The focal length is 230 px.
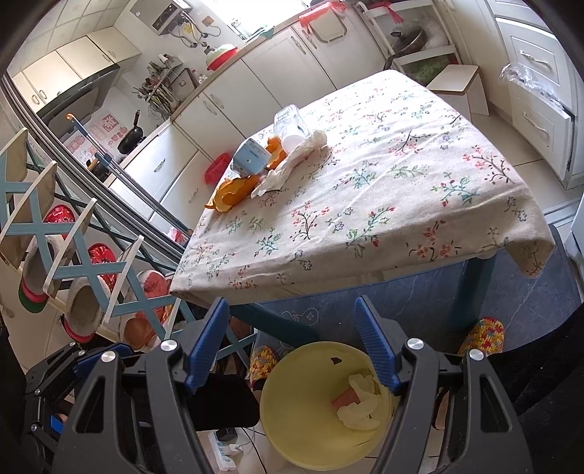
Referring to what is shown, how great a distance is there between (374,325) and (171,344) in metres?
0.085

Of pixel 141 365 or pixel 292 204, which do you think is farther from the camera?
pixel 292 204

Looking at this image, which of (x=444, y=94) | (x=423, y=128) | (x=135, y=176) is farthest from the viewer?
(x=135, y=176)

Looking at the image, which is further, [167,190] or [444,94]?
[167,190]

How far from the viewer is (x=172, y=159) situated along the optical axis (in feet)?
4.427

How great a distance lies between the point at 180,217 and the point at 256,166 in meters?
1.223

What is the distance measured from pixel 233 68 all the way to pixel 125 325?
1447 mm

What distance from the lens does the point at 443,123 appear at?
0.196 m

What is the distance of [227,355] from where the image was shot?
64.4 cm

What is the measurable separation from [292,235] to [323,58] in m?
1.287

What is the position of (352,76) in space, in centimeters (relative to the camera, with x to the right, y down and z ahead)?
(35.8, -99.0, 101.7)

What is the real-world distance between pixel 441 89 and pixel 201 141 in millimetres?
1602

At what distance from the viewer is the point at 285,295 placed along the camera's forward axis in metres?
0.246

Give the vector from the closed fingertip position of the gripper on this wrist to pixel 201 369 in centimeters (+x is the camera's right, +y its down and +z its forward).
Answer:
(-3.5, 1.1, -5.8)

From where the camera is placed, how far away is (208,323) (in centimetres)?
9.2

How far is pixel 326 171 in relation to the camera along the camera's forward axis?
0.281m

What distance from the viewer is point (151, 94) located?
1452 millimetres

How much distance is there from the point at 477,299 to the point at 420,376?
0.348 metres

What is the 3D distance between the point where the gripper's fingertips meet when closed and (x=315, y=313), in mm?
576

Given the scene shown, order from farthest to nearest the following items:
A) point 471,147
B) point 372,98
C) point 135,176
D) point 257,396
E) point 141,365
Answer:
point 135,176, point 257,396, point 372,98, point 471,147, point 141,365

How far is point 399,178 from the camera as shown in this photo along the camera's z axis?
0.194 meters

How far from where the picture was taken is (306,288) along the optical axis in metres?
0.226

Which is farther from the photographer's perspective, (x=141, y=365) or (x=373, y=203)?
(x=373, y=203)

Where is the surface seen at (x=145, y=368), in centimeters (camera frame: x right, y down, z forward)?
(-5.6, 4.7, 6.2)

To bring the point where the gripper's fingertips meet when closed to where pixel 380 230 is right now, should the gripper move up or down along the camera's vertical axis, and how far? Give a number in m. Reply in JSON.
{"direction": "up", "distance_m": 0.048}

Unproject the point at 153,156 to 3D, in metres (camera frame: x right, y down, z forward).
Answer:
(-0.930, -0.588, 1.215)

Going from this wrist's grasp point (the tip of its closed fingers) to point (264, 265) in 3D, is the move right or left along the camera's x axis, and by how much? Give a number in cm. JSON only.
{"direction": "left", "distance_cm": 3.0}
